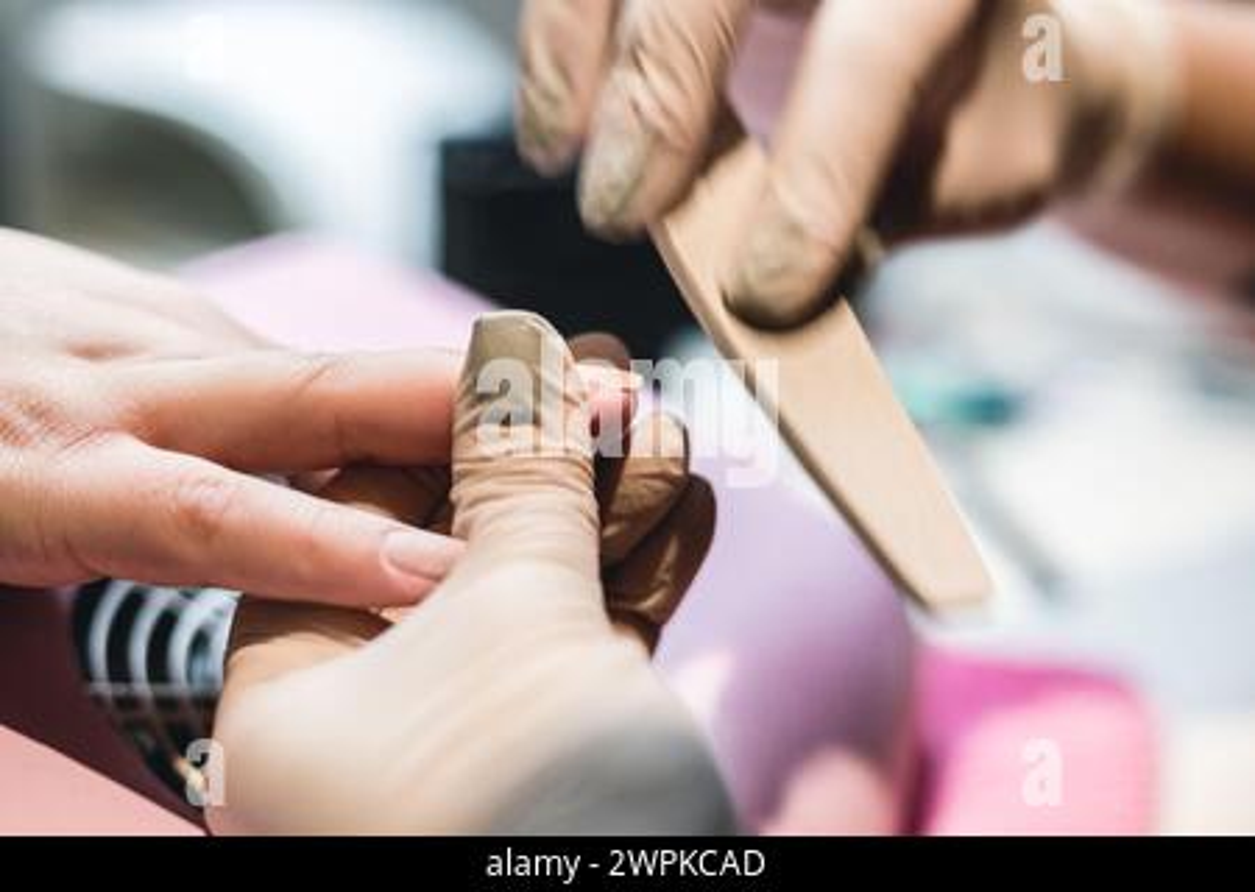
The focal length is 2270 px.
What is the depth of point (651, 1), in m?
0.68
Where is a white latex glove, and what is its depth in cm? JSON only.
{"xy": [489, 642], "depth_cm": 51.6}
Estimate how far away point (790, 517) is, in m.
0.83
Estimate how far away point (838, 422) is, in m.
0.61
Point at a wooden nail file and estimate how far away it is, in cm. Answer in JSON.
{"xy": [826, 400], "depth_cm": 61.9}
